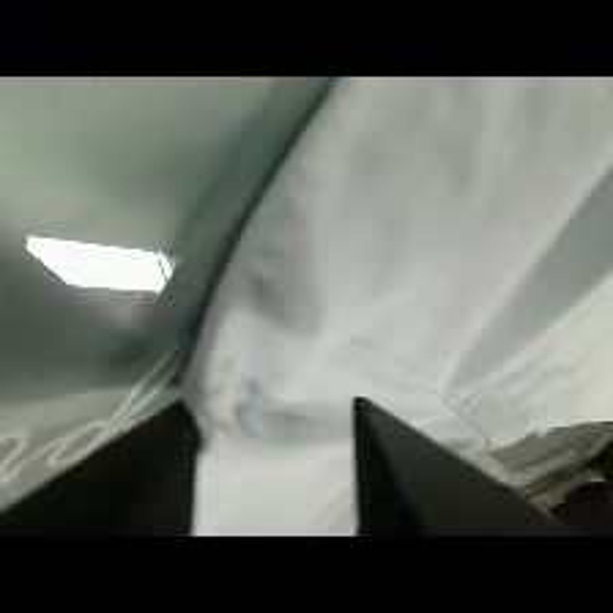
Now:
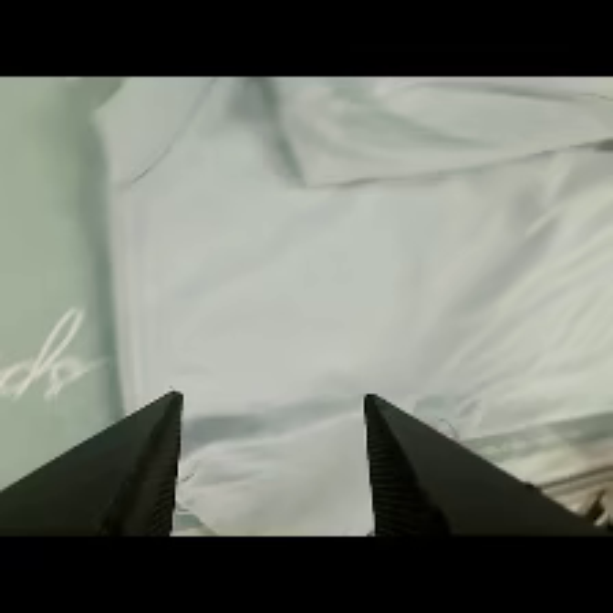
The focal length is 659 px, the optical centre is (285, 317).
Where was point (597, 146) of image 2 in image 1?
out of view
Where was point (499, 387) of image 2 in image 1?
[525, 424]
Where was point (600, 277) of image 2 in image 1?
out of view
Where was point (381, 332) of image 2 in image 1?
[474, 369]
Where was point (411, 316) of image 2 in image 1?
[504, 352]
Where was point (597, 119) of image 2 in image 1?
out of view
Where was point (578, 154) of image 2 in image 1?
out of view
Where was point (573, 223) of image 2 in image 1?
out of view
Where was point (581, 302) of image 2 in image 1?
out of view
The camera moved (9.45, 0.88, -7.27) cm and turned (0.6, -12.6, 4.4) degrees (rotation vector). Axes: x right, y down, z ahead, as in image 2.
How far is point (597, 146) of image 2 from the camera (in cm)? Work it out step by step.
Same point in image 1: out of view, so can't triangulate
Depth ≈ 31.3 cm
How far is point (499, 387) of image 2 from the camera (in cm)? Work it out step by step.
Same point in image 1: (525, 424)
Lens distortion: small
With the camera's turn undone = (525, 424) rotated by (-0.6, 12.6, -4.4) degrees = (716, 417)
Shift in x = 716 - 499 = 217 px
Pixels from centre = 716 - 285 = 431 px
Depth = (focal length * move right - pixels from centre * move ahead) / shift = (659 * 9.45 - 431 * (-7.27)) / 217 = (6227.55 - (-3133.37)) / 217 = 9360.92 / 217 = 43.1 cm
